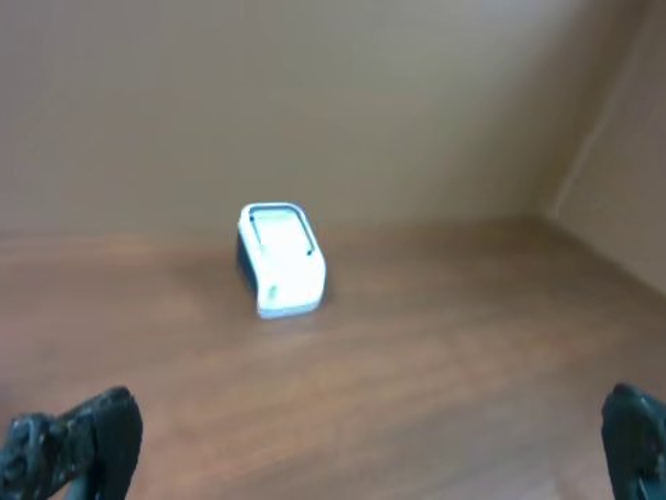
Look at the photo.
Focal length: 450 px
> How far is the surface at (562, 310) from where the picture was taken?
I'd estimate 72.1 cm.
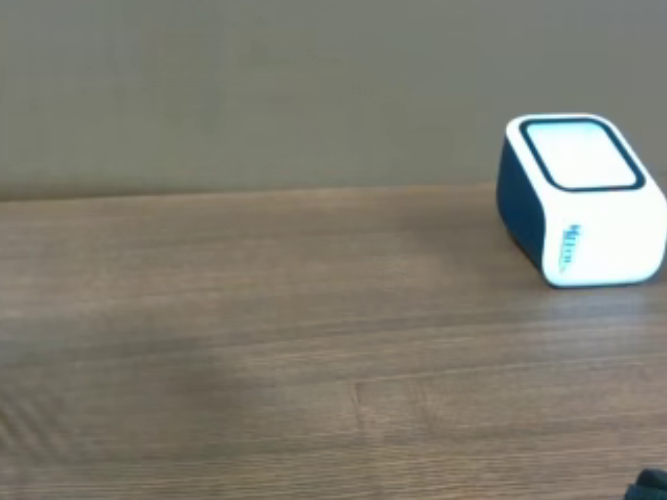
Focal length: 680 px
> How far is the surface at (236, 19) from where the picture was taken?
I'd estimate 56.2 cm.
